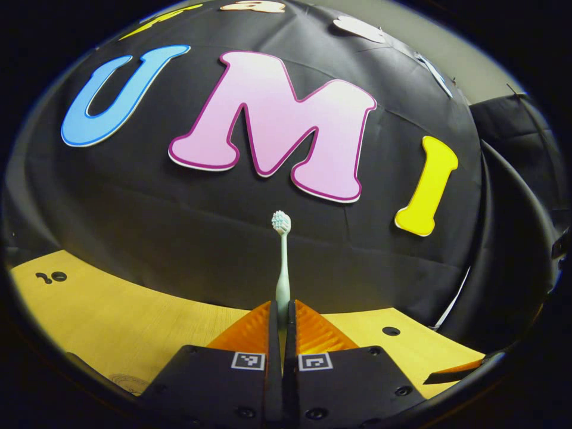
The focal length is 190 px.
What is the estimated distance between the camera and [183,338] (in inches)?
8.61

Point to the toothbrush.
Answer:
(282, 263)

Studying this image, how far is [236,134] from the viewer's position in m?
0.289

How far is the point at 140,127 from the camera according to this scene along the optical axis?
232mm

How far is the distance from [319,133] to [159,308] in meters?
0.498

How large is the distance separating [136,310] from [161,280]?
100 millimetres

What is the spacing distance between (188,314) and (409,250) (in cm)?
55.5

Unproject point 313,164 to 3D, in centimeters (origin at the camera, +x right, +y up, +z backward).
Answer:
(5.0, 10.3, -33.5)

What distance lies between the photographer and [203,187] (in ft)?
0.979

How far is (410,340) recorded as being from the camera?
0.902 feet

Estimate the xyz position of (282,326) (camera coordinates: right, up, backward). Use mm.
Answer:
(-2, -86, -109)

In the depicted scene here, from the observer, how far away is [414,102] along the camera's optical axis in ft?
1.176

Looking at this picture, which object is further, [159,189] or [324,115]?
[324,115]

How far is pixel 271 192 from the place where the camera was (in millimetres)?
331

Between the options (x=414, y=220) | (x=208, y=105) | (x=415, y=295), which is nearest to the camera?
(x=208, y=105)

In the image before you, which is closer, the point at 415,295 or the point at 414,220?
the point at 414,220

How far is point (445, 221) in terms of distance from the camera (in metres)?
0.437

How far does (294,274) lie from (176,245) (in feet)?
0.805
